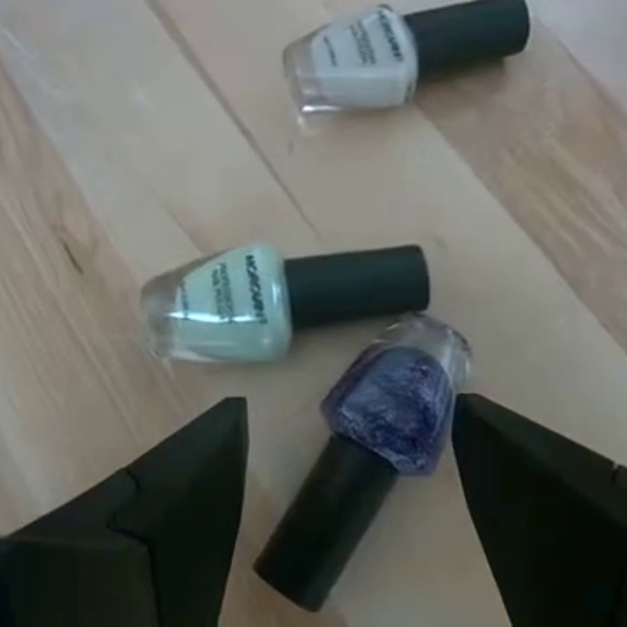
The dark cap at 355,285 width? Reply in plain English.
For the dark cap at 355,285, the width is 15 millimetres.
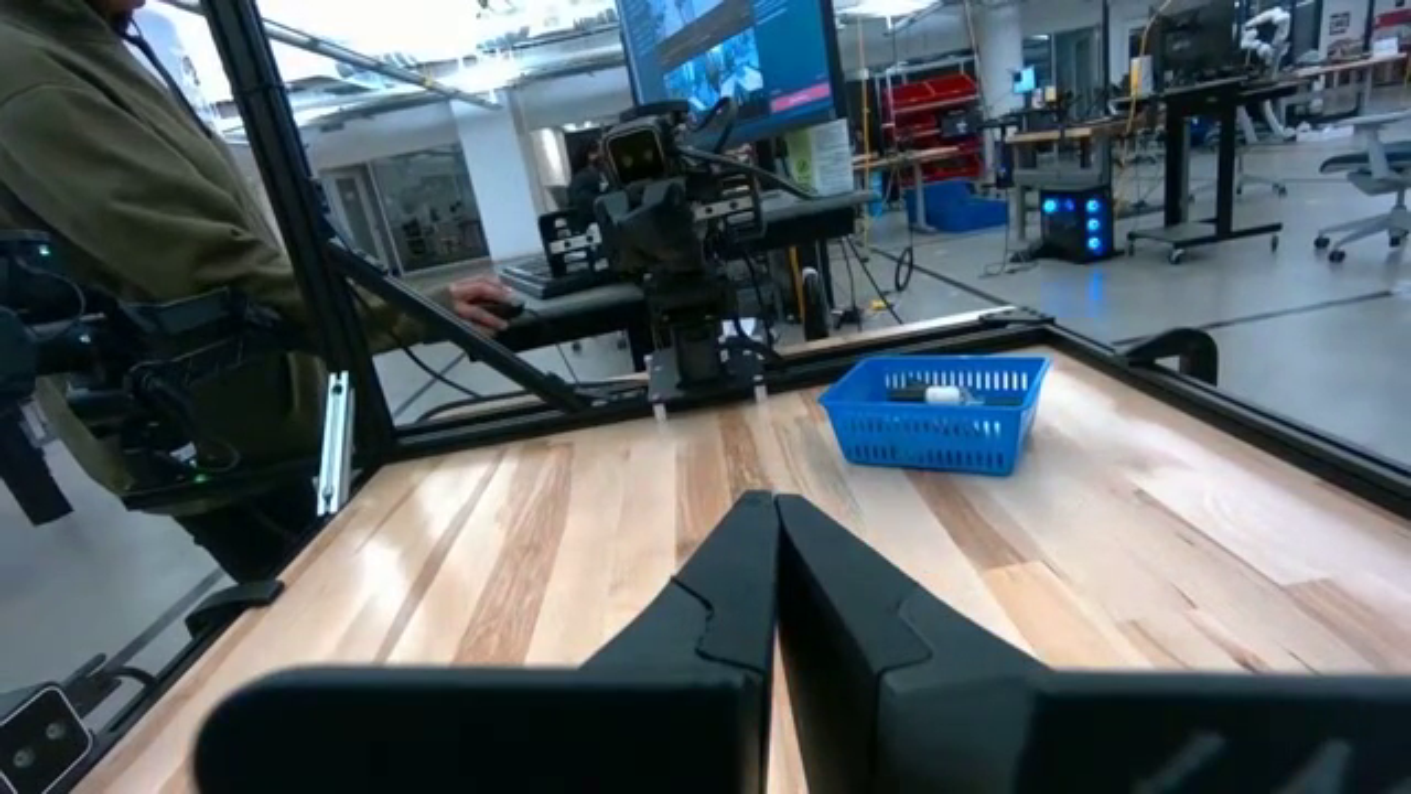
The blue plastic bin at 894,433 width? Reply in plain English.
For the blue plastic bin at 894,433, the width is 144 millimetres.
